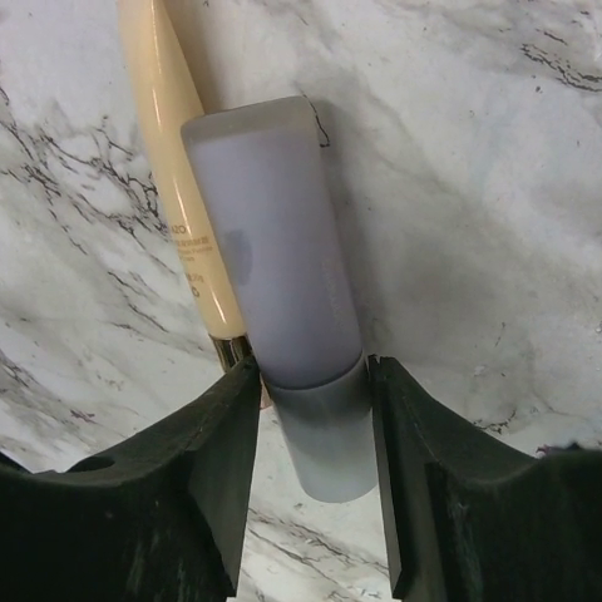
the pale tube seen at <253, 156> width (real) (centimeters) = 2.8
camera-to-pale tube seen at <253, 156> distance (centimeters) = 10.5
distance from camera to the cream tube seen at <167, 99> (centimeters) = 12.0
